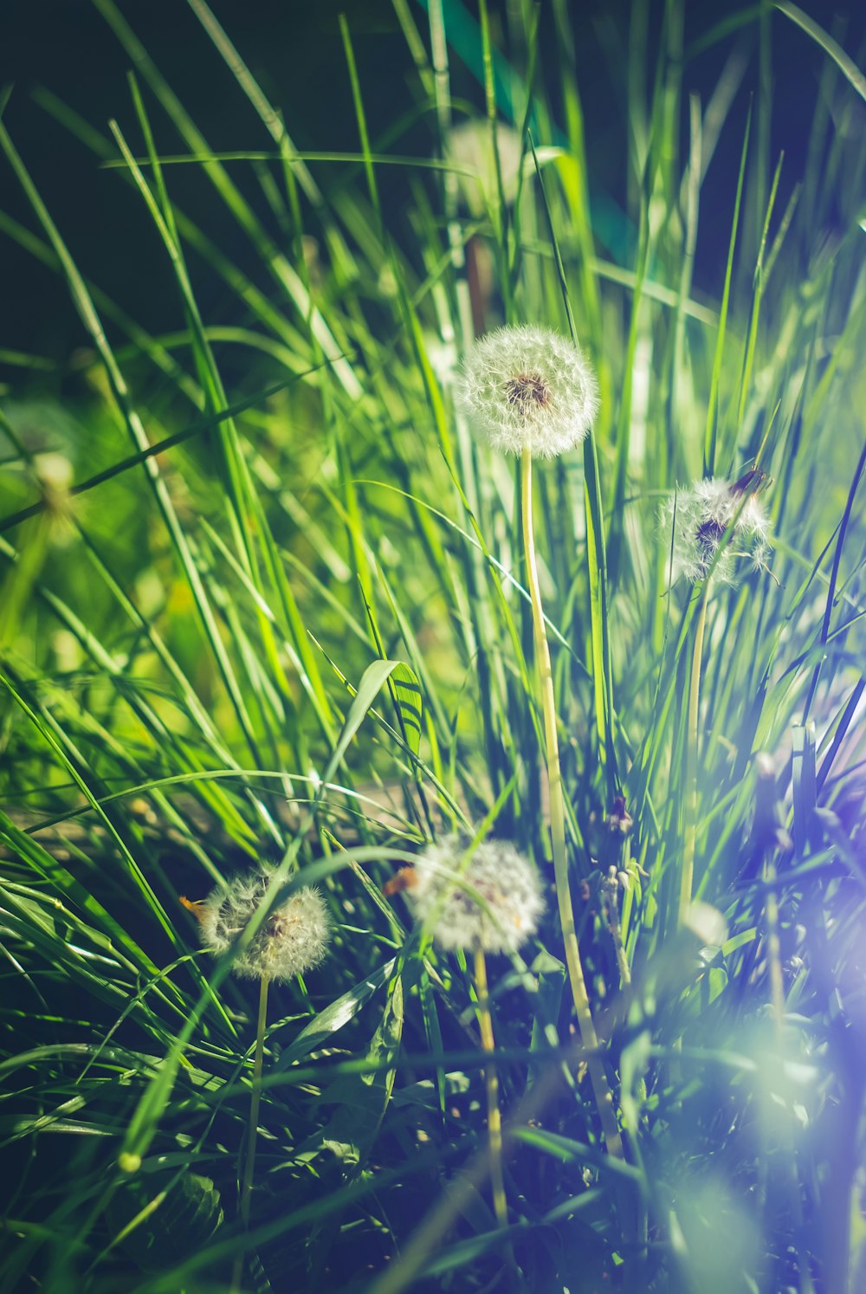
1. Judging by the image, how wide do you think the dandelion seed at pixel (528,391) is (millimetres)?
43 millimetres
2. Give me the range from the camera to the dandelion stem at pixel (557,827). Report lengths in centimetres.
25.7 centimetres
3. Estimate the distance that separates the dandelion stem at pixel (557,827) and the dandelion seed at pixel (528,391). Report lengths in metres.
0.131 metres
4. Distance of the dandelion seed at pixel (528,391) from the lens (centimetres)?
28.5 centimetres
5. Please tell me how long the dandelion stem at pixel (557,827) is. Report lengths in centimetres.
19.7 centimetres
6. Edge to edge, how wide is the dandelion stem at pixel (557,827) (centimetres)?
0.3 centimetres
